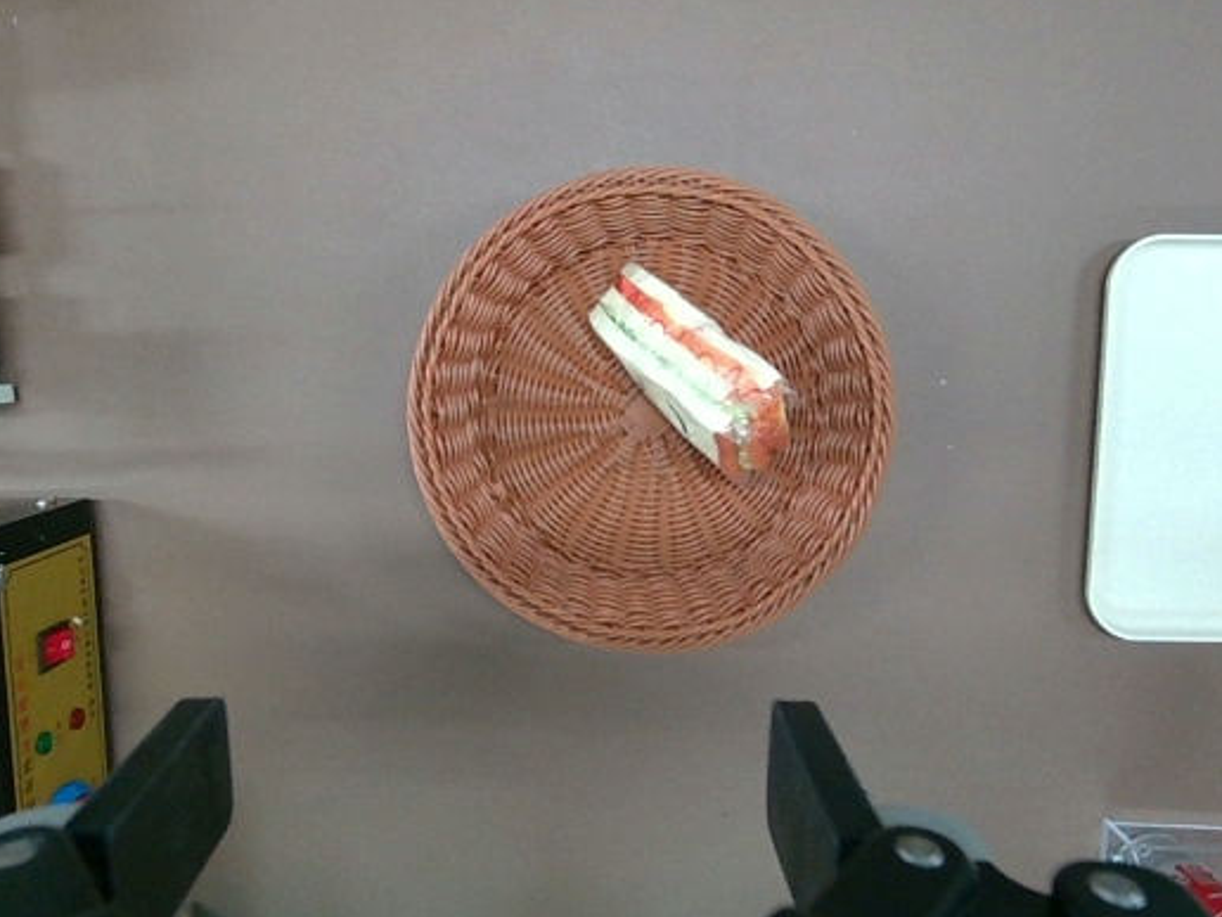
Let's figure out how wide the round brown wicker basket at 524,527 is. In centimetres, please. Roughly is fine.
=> 29cm.
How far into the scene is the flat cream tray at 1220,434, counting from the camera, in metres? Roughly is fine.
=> 0.59m.
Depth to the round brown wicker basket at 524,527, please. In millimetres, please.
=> 599mm.
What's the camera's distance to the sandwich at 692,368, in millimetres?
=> 499mm.
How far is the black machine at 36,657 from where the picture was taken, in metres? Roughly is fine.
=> 0.55m.
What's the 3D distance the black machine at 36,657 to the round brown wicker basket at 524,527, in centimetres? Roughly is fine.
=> 30cm.
